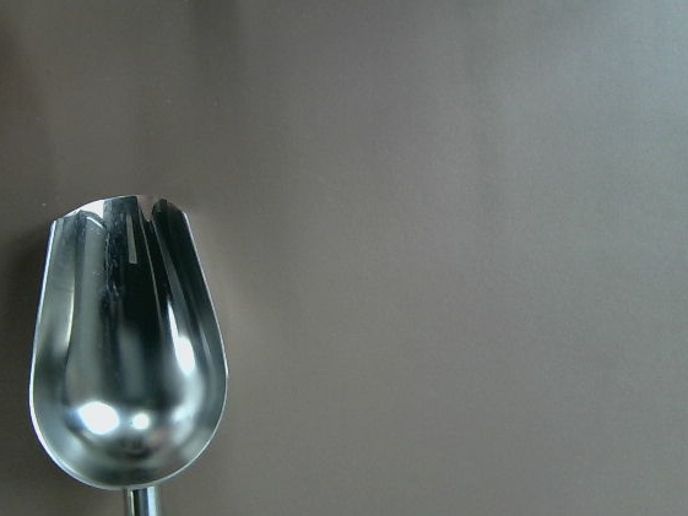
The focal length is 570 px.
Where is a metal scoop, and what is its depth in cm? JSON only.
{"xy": [129, 378], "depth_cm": 29.6}
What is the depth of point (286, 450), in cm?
32.6
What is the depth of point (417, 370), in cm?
32.9
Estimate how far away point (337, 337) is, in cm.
32.6
